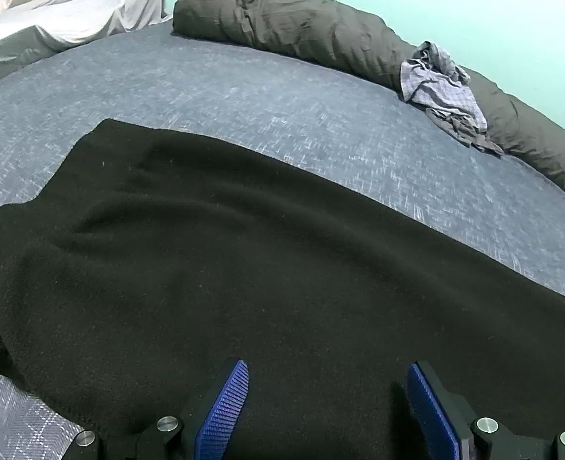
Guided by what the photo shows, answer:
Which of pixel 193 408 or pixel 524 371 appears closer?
pixel 193 408

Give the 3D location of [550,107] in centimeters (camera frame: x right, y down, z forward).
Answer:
(99.7, -55.1, 76.7)

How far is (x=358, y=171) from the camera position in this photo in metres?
0.308

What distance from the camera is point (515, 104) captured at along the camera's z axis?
0.649 metres

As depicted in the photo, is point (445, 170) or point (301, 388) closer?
point (301, 388)

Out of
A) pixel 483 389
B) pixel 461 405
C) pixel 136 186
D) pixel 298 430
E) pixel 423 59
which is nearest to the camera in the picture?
pixel 461 405

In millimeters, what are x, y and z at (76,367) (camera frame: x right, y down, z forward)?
(-92, 53, 100)

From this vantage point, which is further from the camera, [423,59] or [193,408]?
[423,59]

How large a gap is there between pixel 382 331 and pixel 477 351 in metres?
0.069

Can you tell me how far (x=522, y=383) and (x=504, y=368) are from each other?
0.020 m

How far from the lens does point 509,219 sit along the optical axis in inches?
14.16

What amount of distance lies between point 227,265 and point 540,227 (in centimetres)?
53.0

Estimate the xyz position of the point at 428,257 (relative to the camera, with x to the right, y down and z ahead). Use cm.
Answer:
(10.2, 1.7, 19.5)

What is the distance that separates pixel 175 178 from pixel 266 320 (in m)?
0.115

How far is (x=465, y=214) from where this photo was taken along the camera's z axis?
0.314 meters

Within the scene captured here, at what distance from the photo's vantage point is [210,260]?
159 millimetres

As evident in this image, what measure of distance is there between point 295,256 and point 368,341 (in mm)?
62

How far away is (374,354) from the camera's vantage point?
0.137 meters

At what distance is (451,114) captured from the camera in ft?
1.974

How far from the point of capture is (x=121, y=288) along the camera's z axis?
5.20 inches

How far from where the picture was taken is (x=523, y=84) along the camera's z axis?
772 mm

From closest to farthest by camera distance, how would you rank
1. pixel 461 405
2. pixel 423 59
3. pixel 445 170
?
1. pixel 461 405
2. pixel 445 170
3. pixel 423 59

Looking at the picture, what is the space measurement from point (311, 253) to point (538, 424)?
0.626 feet
